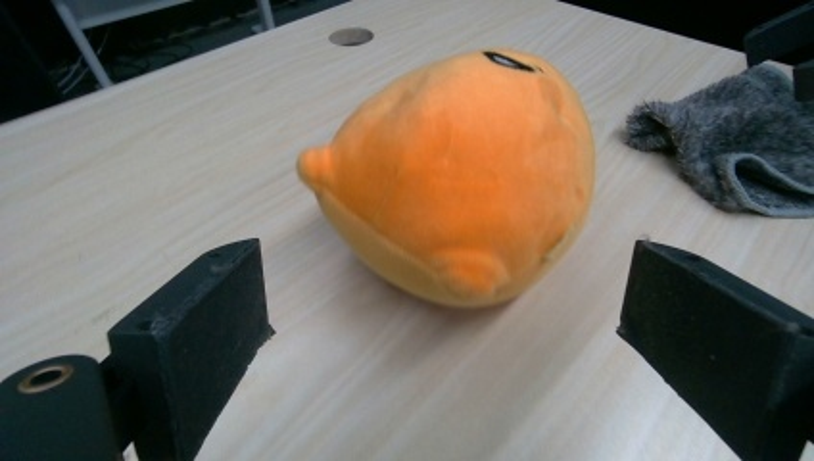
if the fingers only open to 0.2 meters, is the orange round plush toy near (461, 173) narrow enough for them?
yes
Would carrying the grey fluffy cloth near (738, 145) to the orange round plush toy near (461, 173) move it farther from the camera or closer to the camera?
closer
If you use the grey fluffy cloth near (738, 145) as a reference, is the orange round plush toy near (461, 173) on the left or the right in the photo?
left
